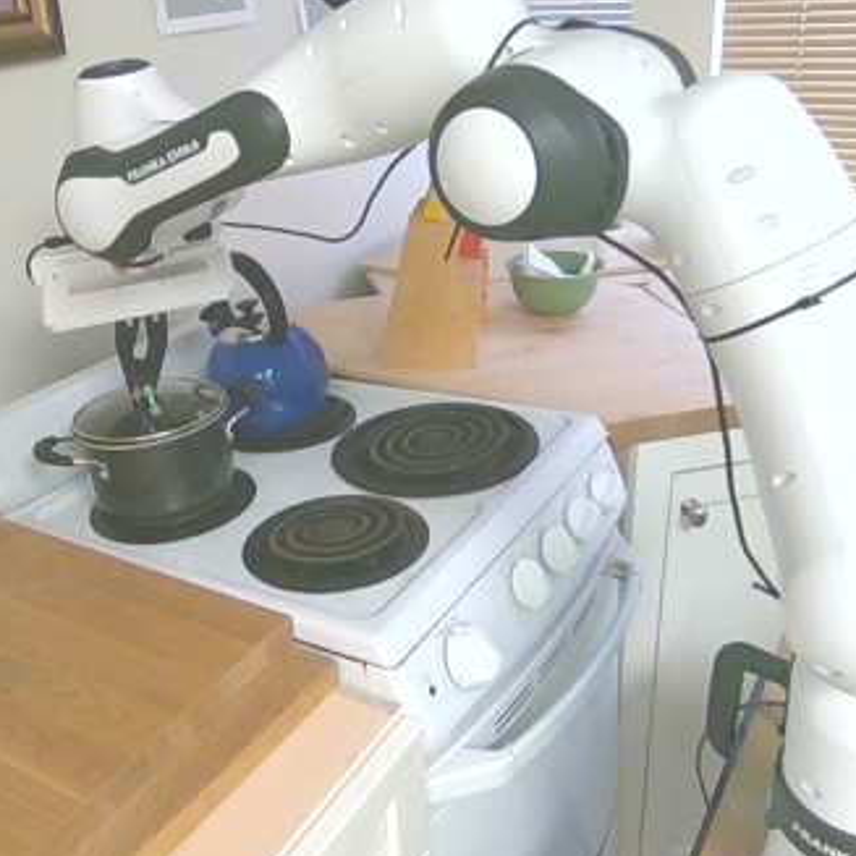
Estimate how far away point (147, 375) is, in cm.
112.2
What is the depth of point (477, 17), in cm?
65.6
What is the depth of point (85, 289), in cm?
103.3
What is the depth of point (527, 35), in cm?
66.8
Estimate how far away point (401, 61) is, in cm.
68.0
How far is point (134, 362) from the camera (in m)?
1.11
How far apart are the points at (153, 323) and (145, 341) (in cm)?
2.3
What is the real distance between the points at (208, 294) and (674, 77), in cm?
55.1
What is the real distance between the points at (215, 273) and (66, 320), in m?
0.16
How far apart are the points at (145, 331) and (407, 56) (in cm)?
50.1
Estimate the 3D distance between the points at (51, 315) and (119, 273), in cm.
7.8
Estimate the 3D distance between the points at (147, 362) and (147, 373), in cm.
1.3
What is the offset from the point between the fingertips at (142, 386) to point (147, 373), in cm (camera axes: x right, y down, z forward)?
0.9, -1.4, -1.9
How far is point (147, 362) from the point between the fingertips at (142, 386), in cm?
3.7
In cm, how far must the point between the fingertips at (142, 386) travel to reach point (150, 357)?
4.3
